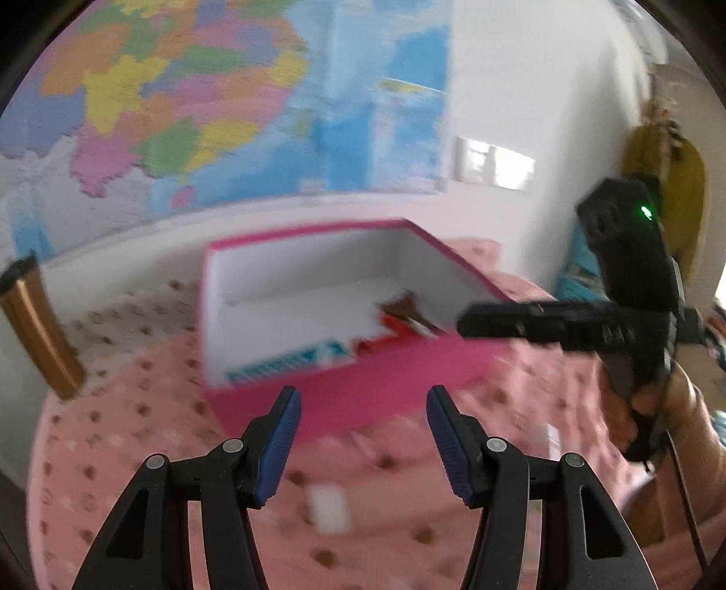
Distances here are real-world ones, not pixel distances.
Next, the distance between the spot at (311, 458) and the spot at (465, 88).
0.590 meters
Of the two, the spot at (465, 88) and the spot at (581, 248), which is closest to the camera?
the spot at (465, 88)
From where this photo was taken, how far away is the spot at (213, 291)?
0.295 meters
From where the camera is, is the spot at (518, 286) the more distant one compared to the spot at (344, 197)? Write 1 for yes and 0 for no.
1
